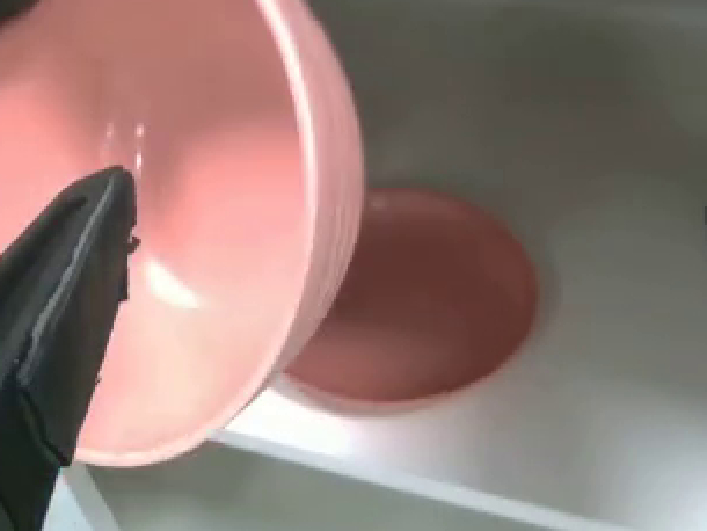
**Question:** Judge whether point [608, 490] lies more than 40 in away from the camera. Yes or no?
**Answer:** No

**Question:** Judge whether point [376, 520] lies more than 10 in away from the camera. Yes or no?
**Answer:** Yes

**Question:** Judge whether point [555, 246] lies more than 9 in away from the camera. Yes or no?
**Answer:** Yes

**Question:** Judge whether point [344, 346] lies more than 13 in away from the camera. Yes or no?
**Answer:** Yes

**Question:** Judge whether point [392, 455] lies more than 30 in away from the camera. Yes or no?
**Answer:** No

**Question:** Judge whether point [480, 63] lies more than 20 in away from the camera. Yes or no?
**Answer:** Yes

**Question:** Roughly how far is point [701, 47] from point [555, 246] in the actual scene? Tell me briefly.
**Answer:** I get 11.1 in.

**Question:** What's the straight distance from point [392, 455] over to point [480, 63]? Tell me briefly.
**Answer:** roughly 15.3 in

